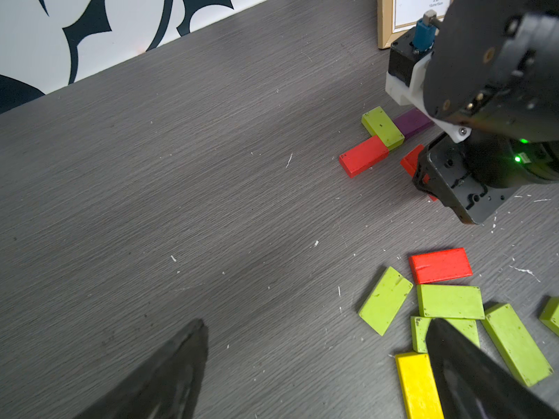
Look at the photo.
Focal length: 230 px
[request] teleop here, will the lime green block at pixel x=527, y=362 fit between the pads at 2 centimetres open? Answer yes or no.
[reply] No.
[request] Roughly how long would you say the red block at pixel x=443, y=265 is (centimeters)?
[reply] 6.1 centimetres.
